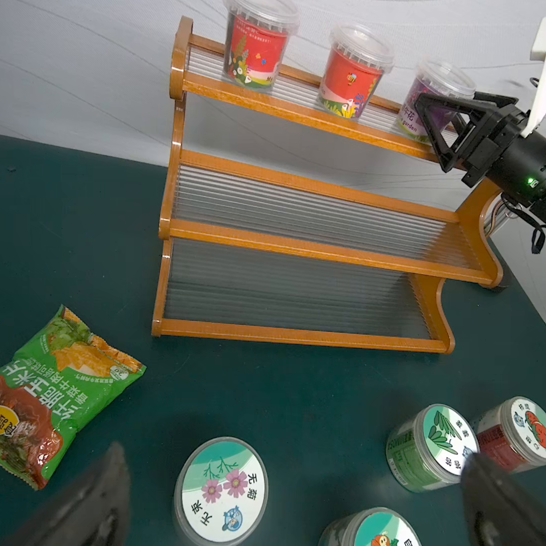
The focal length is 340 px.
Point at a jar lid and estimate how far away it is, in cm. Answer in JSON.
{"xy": [357, 42], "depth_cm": 32.2}
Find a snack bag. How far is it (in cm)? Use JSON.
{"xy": [23, 410], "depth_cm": 32.6}
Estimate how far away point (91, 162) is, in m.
0.602
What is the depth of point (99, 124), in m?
0.603
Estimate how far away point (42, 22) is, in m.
0.486
